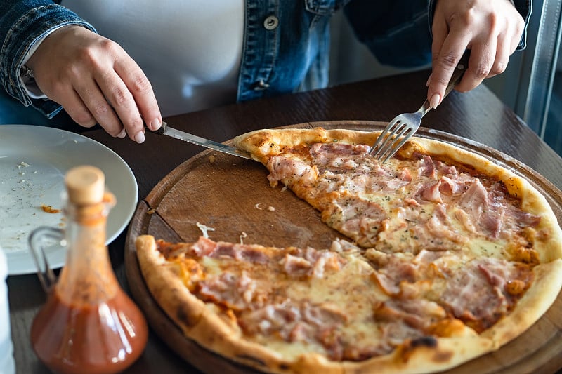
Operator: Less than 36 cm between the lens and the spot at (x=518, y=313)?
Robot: No.
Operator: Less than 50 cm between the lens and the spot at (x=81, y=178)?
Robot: No.
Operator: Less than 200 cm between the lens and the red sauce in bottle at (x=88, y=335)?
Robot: Yes.
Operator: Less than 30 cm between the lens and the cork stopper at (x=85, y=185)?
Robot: No.
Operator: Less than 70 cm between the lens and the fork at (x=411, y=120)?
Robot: No.
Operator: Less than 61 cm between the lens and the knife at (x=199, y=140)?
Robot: No.
